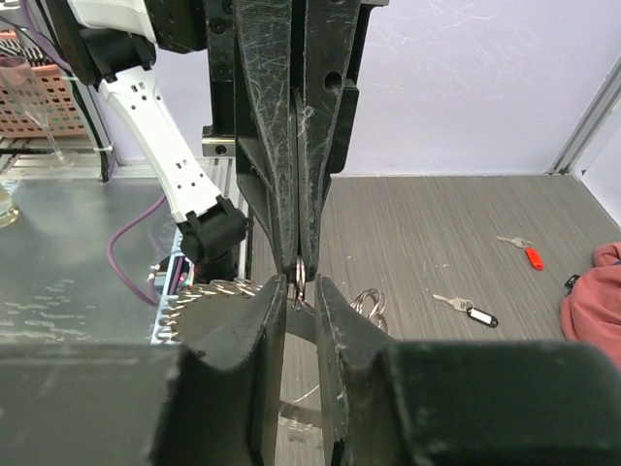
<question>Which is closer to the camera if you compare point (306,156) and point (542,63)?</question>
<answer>point (306,156)</answer>
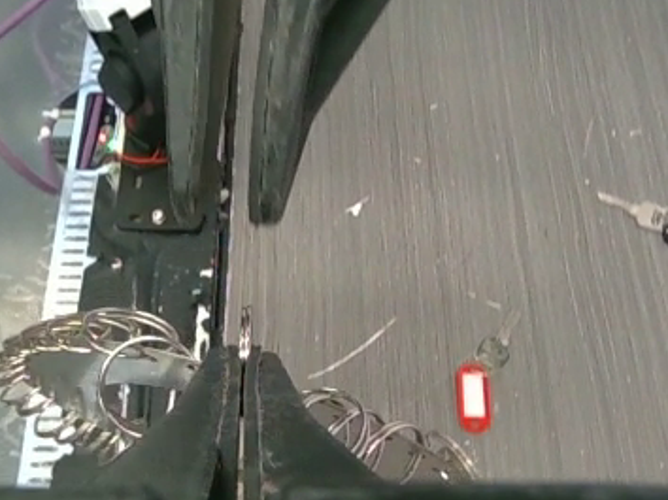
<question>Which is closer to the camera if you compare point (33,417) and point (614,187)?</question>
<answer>point (33,417)</answer>
